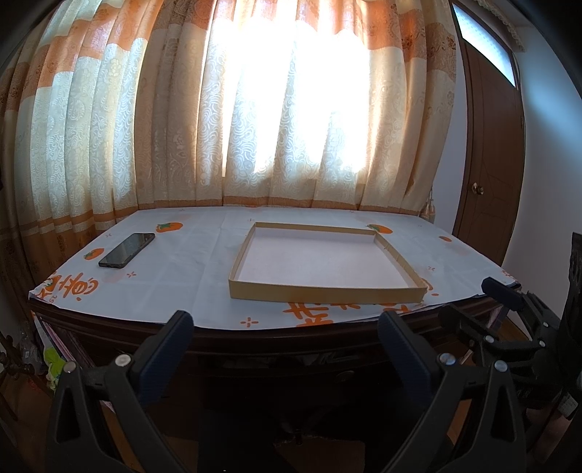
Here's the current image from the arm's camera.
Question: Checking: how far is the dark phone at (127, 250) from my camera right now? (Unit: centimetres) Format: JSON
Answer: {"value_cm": 38.7}

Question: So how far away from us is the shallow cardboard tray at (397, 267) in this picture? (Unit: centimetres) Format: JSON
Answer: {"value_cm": 39.4}

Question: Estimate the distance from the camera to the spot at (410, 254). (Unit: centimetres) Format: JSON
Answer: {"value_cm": 46.6}

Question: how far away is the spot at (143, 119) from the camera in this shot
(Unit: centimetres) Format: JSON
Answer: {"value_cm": 52.6}

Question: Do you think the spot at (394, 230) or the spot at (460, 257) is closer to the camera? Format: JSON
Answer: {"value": "spot at (460, 257)"}

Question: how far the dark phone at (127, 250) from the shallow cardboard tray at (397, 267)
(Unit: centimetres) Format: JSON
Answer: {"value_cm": 55.7}

